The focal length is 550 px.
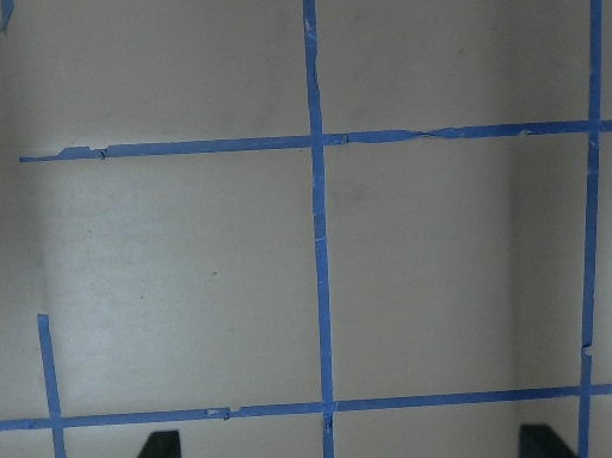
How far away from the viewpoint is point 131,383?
494 millimetres

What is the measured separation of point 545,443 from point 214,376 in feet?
1.31

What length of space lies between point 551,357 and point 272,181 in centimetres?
30.0

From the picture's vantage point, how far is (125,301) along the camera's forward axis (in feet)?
1.59

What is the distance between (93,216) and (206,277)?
0.11 meters

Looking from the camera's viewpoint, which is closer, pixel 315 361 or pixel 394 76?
pixel 394 76

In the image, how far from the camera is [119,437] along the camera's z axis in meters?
0.50

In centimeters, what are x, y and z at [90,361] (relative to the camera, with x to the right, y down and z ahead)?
(-19.2, 11.9, 49.1)

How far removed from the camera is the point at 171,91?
0.46 meters

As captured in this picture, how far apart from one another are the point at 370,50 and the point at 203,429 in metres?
0.37

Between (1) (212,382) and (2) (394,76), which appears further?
(1) (212,382)

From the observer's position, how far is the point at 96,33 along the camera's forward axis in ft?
1.48

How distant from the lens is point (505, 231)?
484 mm

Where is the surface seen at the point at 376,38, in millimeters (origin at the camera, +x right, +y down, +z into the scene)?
(58, -158, 458)

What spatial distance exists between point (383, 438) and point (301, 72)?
337 millimetres

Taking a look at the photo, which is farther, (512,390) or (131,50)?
(512,390)

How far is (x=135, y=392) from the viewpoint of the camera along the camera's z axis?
0.50 m

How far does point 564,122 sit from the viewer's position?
472 millimetres

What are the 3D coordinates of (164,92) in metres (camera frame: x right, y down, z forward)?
(-0.118, -0.113, 0.460)

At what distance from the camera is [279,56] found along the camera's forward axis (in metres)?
0.46

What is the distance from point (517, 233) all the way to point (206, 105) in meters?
0.29
